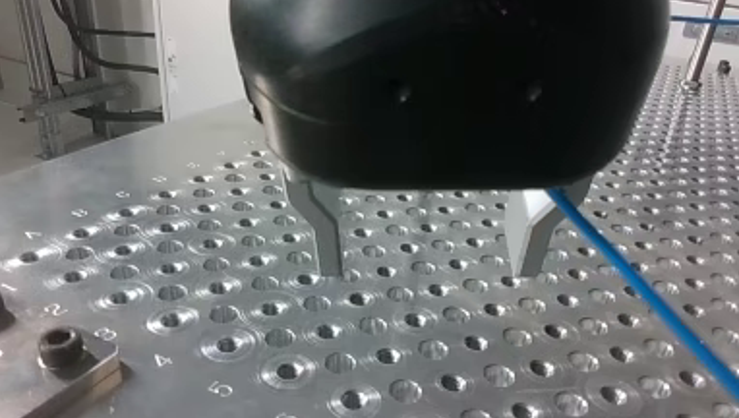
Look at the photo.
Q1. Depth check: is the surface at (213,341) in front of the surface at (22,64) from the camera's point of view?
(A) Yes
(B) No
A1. A

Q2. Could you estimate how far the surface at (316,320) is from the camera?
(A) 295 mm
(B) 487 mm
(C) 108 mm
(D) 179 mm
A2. D

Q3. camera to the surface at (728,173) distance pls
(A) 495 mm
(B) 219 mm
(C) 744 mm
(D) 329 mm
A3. D

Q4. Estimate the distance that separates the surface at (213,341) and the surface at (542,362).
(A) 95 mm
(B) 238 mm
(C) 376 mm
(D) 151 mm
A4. A

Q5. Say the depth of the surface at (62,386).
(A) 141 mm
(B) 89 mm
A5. A

